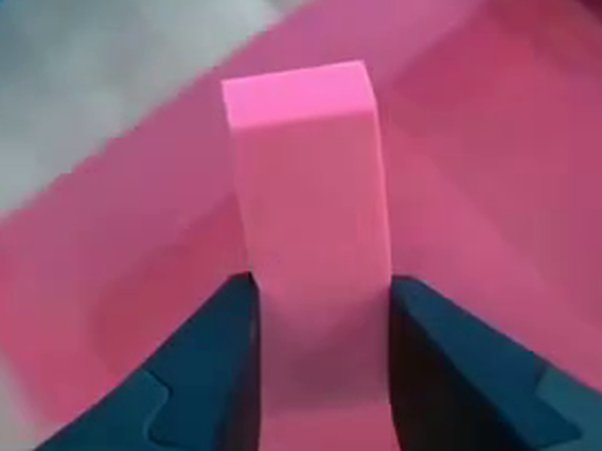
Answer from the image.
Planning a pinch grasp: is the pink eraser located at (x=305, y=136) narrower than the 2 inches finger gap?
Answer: Yes
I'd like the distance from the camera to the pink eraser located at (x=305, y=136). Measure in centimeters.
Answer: Approximately 9.2 centimeters
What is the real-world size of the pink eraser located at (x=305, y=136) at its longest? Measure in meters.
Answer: Approximately 0.048 meters
